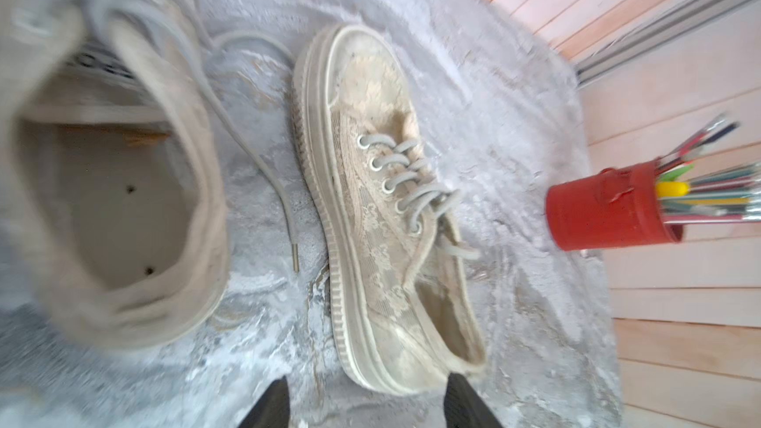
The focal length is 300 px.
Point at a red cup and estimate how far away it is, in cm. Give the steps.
Pixel: (601, 210)
Edge pixels: (605, 169), (618, 247)
Size in pixels = √((618 - 605)² + (247 - 169)²) = 79 px
True size ≈ 8.9 cm
Distance from the camera = focal length × true size / size in pixels = 300 × 8.9 / 79 = 33.8 cm
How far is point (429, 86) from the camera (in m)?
0.316
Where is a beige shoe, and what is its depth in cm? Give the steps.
Pixel: (403, 318)
Edge pixels: (353, 25), (423, 389)
Size in pixels = √((423 - 353)² + (389 - 25)²) = 371 px
True size ≈ 22.8 cm
Distance from the camera = focal length × true size / size in pixels = 300 × 22.8 / 371 = 18.4 cm
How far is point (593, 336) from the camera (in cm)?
42.8
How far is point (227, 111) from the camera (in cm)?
20.0
